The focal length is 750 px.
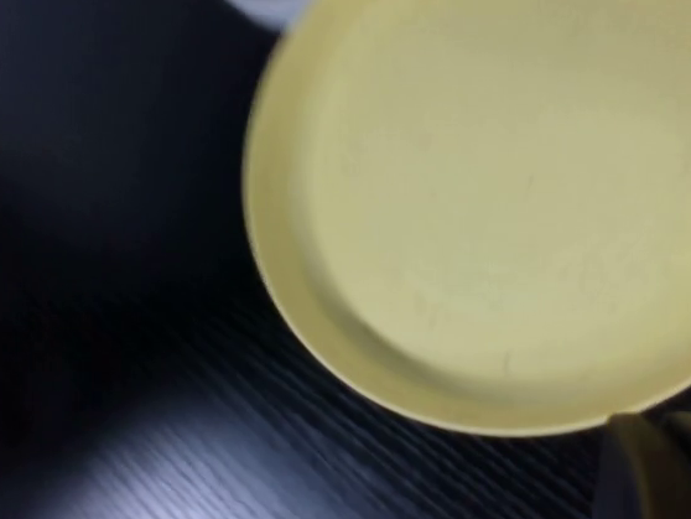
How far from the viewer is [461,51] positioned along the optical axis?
272 mm

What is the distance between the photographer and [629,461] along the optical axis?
9.9 cm

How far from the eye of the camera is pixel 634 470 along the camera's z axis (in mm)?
97

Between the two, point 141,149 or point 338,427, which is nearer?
point 338,427

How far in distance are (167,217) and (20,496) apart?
0.130m

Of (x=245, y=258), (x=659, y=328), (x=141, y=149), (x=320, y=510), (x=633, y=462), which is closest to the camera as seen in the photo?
(x=633, y=462)

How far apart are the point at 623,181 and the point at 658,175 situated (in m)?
0.010

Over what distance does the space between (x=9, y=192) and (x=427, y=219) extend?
20.8 cm

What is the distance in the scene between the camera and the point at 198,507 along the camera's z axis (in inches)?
10.89

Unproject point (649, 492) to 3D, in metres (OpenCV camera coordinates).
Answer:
(0.037, 0.028, 0.091)

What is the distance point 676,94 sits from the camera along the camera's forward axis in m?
0.233

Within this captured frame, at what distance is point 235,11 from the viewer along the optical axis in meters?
0.319

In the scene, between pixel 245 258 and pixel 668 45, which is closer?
pixel 668 45

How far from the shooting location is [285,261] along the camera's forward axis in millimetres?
269

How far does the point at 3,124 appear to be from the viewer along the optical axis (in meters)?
0.366

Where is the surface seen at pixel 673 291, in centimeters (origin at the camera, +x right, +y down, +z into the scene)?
(9.7, 1.0, 22.3)

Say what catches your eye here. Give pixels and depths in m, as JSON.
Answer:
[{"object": "yellow plate", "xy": [520, 191], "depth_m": 0.249}]

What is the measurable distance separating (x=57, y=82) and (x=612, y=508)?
324 millimetres
